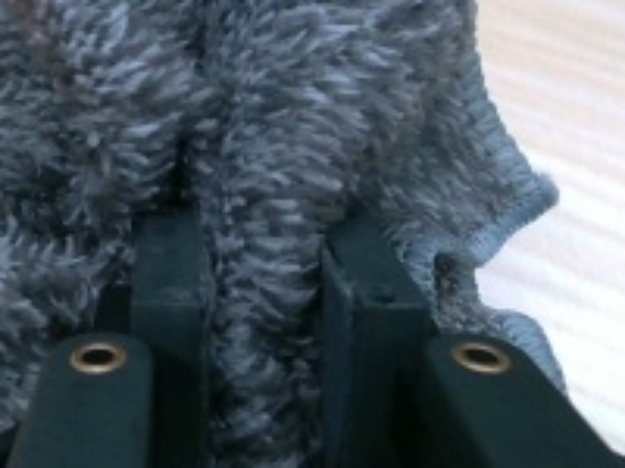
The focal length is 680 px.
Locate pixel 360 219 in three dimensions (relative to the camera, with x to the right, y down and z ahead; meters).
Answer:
(0.006, -0.002, 0.095)

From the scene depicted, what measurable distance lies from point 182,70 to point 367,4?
26 millimetres

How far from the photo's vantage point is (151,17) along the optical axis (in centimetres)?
9.0

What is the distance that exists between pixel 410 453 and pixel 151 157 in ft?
0.16

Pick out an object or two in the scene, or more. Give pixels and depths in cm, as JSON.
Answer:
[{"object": "grey cloth", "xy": [232, 98], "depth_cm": 9.1}]

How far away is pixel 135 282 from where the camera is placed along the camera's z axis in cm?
7.7

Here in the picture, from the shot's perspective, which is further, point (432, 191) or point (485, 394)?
point (432, 191)

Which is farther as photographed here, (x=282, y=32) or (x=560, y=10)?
(x=560, y=10)

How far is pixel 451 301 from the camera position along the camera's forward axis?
0.345ft

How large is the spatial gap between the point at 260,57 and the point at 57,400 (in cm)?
5.2

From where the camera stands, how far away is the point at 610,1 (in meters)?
0.27

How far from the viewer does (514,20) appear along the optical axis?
25.6 cm

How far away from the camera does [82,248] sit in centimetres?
9.7

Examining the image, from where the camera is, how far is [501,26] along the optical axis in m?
0.25

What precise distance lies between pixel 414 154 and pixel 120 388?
6.6cm

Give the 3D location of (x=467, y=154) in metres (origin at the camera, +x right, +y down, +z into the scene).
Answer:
(0.025, -0.013, 0.120)

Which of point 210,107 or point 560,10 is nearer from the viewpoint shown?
point 210,107

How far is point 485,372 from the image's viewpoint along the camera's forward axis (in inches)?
2.82
